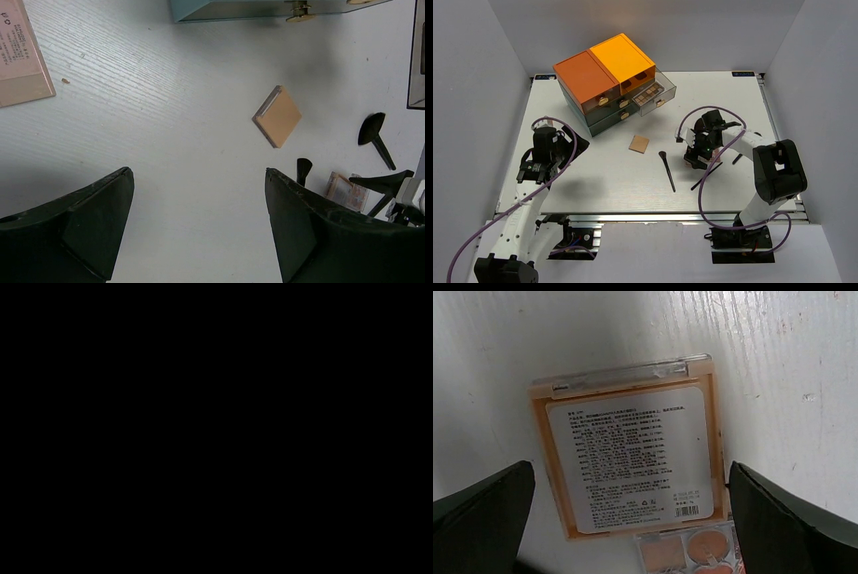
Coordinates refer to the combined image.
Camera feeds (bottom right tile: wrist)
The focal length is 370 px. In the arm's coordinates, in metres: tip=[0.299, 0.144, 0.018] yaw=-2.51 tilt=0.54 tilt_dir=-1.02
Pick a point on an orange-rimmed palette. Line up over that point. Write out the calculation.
Orange-rimmed palette: at (630, 447)
Where the gripper would land: (630, 470)
Gap right in the image: about -0.001 m
Gap up in the image: about 0.011 m
Image right, in the arm's axes = (cos(yaw), sin(yaw)) = (cos(-2.51), sin(-2.51)) = (-0.807, -0.590)
Image up, in the arm's axes = (-sin(yaw), cos(yaw)) = (0.590, -0.807)
Move = gap right * image right + gap up * image up = -0.001 * (-0.807, -0.590) + 0.011 * (0.590, -0.807) = (0.007, -0.008) m
New position = tip + move = (0.299, 0.144) + (0.007, -0.008) = (0.306, 0.136) m
Length of the move = sqrt(0.007^2 + (-0.008)^2) = 0.011 m
Lined up before the move (within 0.02 m)? 0.011 < 0.02, so yes
